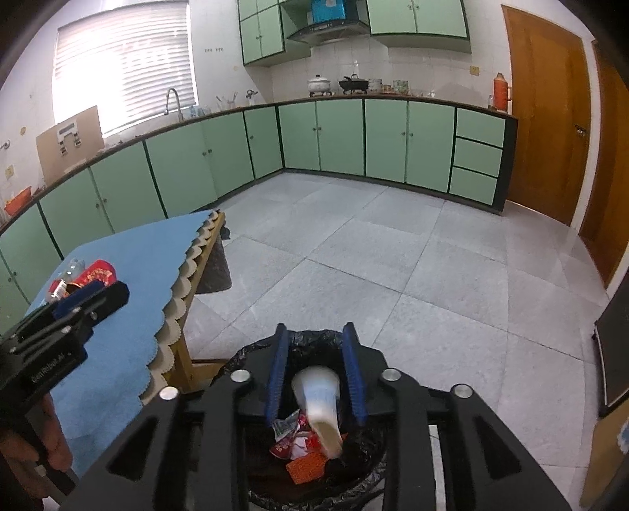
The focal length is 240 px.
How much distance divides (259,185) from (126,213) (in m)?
1.27

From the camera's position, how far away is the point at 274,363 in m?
0.08

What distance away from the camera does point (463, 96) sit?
141.3 cm

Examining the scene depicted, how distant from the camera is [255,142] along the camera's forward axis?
1988 mm

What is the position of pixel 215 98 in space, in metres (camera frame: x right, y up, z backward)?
(-1.036, 1.766, -1.892)

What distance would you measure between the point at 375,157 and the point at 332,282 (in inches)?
51.34

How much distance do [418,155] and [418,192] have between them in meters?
0.31

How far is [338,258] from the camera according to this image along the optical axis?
1154mm

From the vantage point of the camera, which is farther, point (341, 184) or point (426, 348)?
point (341, 184)

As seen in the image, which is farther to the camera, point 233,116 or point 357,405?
point 233,116

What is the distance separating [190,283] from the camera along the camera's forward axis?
0.30 m

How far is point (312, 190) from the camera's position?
75.39 inches

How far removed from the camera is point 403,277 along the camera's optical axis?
100.8 cm

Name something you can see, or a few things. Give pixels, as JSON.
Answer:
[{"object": "black-lined trash bin", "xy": [310, 344]}]

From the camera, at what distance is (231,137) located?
5.734 ft

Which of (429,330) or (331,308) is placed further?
(331,308)

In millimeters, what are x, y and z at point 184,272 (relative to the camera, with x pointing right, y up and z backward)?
(-180, -6, -297)

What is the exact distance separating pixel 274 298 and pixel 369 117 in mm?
1570
